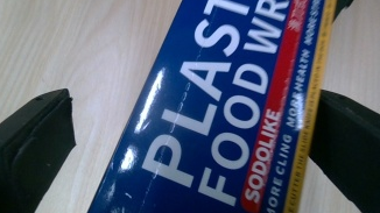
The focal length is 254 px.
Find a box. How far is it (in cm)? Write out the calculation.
Position in the image: (229, 87)
Opposite edges: (151, 70), (316, 102)
Size in pixels = √((316 - 151)² + (102 - 70)²) = 168 px
Physical size ≈ 5.1 cm
Distance from the camera = focal length × physical size / size in pixels = 254 × 5.1 / 168 = 7.7 cm
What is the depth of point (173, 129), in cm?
7.4
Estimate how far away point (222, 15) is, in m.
0.084
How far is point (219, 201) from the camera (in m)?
0.068
